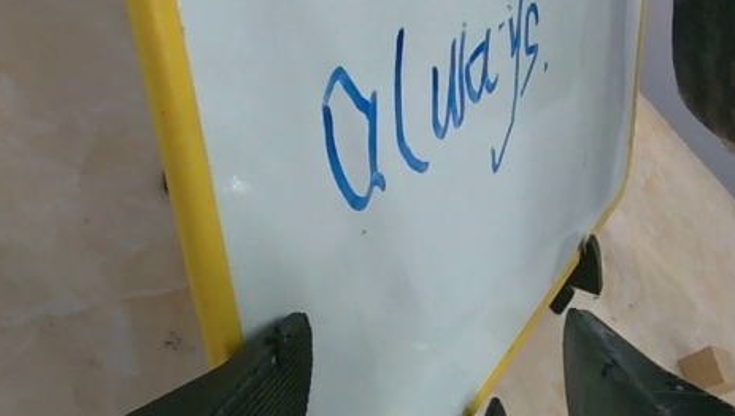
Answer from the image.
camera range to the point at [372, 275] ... 0.17 m
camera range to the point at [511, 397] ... 0.32 m
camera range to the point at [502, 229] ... 0.25 m
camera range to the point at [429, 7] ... 0.18 m
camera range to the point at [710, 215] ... 0.61 m
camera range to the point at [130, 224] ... 0.25 m
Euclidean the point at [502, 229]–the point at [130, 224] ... 0.13 m
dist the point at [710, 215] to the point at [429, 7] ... 0.53 m
